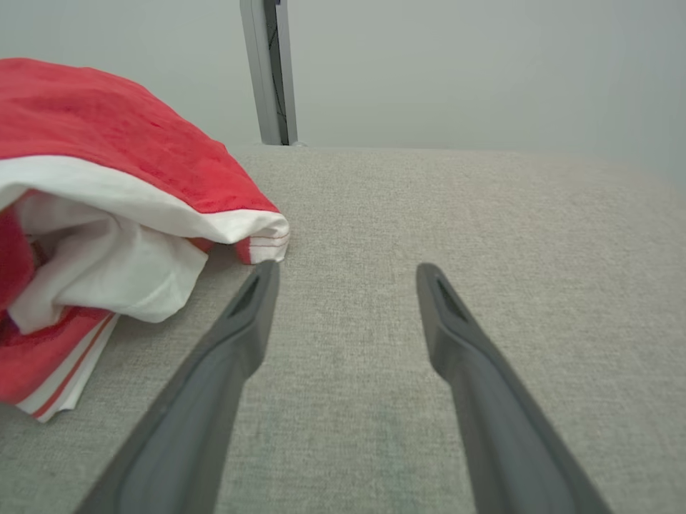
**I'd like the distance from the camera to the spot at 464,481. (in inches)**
5.0in

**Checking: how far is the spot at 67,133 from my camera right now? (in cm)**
13.2cm

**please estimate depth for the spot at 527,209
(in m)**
0.264m

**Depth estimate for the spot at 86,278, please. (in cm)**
14.3cm

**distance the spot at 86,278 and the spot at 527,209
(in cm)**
28.0cm

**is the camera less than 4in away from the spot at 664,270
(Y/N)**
N

